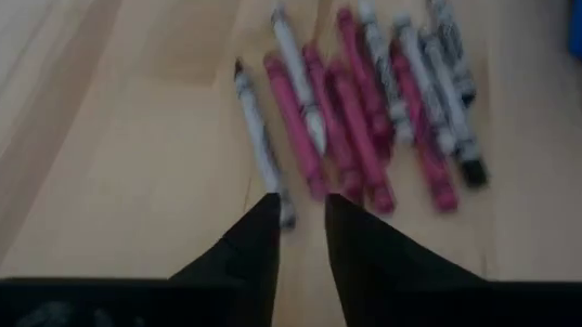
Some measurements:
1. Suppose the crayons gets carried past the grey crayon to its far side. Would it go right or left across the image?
left
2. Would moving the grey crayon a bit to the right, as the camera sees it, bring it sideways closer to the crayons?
yes
